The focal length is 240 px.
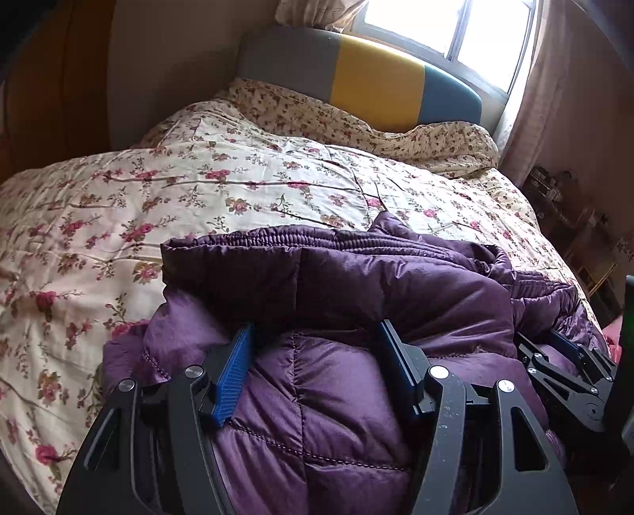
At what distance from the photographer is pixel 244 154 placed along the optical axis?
323 millimetres

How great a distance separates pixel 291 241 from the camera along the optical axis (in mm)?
118

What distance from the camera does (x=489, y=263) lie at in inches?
8.41

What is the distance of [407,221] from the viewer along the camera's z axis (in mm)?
300

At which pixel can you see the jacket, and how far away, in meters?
[356, 285], 0.113 meters

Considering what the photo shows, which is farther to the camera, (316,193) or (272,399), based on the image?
(316,193)

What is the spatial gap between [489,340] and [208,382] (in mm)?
138

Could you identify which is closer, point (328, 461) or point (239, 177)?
point (328, 461)

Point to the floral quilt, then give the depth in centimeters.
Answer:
(197, 190), 24.2 centimeters

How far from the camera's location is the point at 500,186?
30.86 inches

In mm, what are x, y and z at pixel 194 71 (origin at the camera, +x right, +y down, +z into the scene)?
(-569, -909, 764)

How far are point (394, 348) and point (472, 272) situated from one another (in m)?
0.08

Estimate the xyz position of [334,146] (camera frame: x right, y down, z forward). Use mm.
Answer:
(46, -305, 577)

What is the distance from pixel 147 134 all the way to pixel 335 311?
2.541 feet

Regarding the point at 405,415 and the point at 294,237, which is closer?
the point at 405,415

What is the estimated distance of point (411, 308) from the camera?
117mm

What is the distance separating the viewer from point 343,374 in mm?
89

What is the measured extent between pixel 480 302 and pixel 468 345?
0.03 metres

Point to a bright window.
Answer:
(455,23)

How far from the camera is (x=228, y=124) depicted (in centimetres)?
54.0
